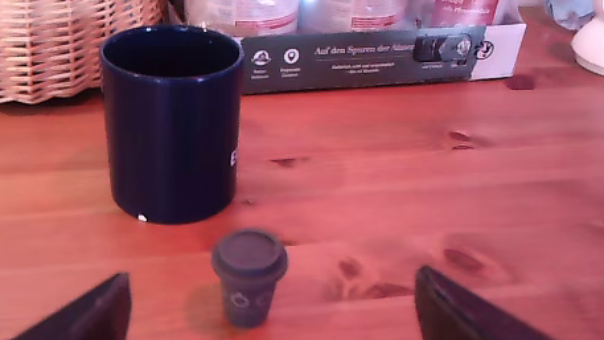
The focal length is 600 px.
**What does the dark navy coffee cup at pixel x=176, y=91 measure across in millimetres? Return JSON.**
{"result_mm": 76}

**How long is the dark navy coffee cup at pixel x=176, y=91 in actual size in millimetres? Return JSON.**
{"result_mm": 124}

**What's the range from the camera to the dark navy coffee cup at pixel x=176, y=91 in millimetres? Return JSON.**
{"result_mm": 314}

